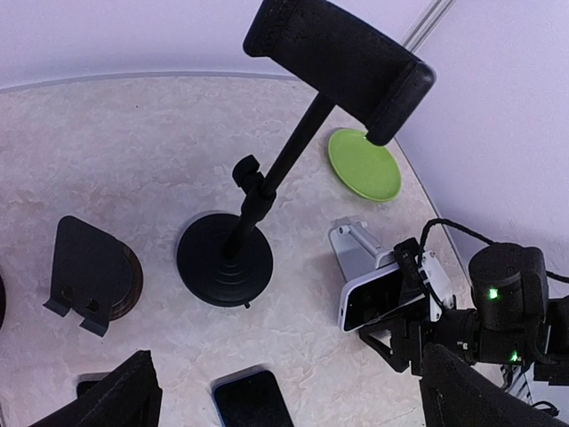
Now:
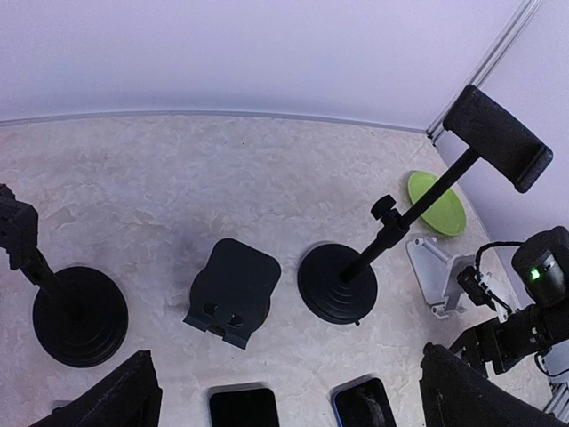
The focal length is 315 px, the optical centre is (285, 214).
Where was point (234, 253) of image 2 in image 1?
[75, 232]
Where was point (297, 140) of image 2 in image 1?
[200, 98]
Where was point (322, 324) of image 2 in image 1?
[203, 306]
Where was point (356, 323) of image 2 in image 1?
[246, 305]
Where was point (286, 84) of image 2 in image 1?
[191, 39]
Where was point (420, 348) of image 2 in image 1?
[330, 334]
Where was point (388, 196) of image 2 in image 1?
[250, 157]
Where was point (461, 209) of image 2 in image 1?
[396, 170]
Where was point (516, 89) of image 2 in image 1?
[465, 40]
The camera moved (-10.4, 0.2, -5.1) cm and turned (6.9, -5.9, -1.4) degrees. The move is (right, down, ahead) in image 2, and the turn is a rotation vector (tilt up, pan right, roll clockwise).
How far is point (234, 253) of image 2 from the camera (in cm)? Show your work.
In image 1: (75, 232)
Lens distortion: too large to triangulate
Estimated depth ~ 28.7 cm
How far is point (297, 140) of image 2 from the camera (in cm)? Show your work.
In image 1: (200, 98)
Lens distortion: too large to triangulate
Estimated depth ~ 55.2 cm
